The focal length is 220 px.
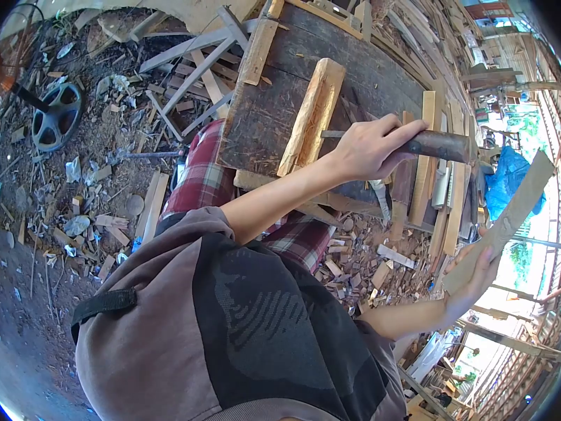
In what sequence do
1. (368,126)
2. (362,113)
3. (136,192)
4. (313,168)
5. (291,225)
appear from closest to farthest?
1. (368,126)
2. (313,168)
3. (362,113)
4. (291,225)
5. (136,192)

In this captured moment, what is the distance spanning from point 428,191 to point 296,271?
1.484ft

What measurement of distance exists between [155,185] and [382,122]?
959mm

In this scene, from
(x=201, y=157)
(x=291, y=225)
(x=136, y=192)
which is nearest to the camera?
(x=201, y=157)

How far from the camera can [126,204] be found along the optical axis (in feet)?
2.673

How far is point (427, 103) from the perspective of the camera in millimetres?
478

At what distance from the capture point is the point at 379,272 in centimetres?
153.1

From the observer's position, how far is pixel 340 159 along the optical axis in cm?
28.7

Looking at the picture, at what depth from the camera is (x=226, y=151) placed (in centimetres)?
33.3

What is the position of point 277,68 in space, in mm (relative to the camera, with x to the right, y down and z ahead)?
(-3, -260, 334)

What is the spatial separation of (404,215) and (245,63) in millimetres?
477

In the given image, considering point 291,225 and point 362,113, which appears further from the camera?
point 291,225

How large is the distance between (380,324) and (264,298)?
0.271 metres

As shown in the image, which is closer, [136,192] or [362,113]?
[362,113]

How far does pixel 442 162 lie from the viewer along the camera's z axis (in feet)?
1.728

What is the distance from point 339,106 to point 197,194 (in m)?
0.362

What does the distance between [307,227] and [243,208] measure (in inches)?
13.58

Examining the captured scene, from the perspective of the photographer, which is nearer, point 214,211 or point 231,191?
point 214,211

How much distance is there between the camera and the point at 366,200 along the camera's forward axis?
0.457m

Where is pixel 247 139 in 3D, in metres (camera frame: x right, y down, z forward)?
(-0.055, -0.118, 0.341)

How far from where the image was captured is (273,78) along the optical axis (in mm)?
335

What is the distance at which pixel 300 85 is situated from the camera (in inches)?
13.96

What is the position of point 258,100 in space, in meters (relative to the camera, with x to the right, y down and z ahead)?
(-0.036, -0.189, 0.334)
